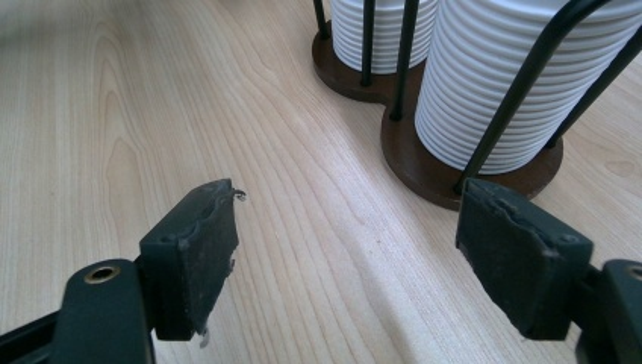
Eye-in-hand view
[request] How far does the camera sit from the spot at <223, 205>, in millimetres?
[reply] 86 millimetres.
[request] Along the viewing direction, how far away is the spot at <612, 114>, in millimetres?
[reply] 215 millimetres.
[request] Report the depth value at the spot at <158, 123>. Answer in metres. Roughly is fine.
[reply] 0.25 metres.
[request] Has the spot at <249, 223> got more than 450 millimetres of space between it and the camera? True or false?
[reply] False.
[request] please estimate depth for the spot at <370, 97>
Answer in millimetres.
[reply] 236 millimetres.
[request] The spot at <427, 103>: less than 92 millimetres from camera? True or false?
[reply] False.
